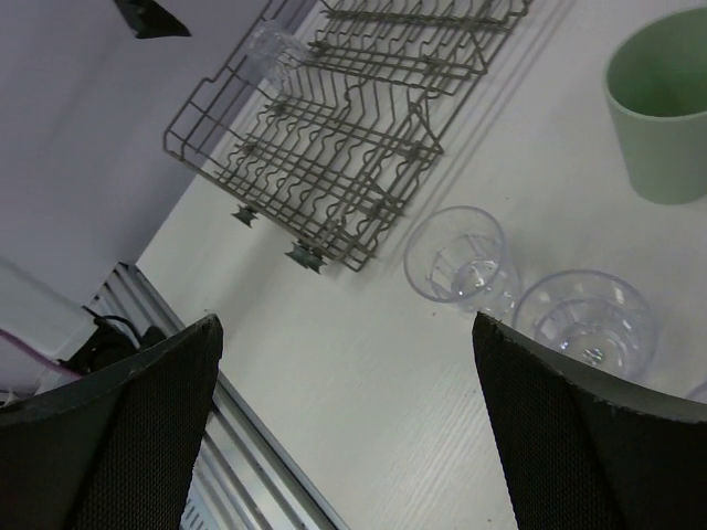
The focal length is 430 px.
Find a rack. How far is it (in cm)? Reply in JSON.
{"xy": [325, 155], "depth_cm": 59.8}
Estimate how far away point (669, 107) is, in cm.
32.8
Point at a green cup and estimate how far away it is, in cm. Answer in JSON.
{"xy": [656, 72], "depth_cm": 30.7}
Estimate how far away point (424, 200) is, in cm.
48.2
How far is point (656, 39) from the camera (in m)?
0.288
